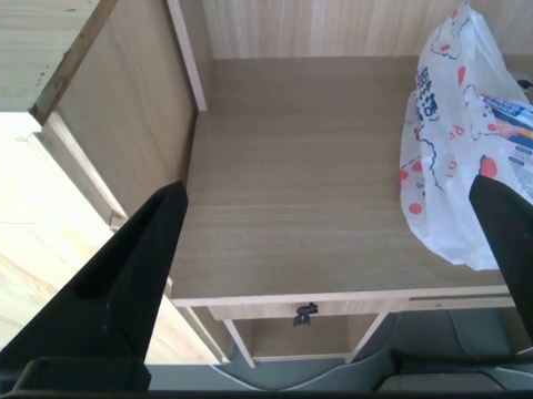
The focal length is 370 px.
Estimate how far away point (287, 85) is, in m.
0.664
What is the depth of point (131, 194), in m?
0.405
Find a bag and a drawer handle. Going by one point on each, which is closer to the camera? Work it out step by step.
Bag: at (476, 133), depth ≈ 42.1 cm
Drawer handle: at (304, 310), depth ≈ 49.1 cm
Depths: 42.1 < 49.1
Answer: bag
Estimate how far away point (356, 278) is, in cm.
46.3
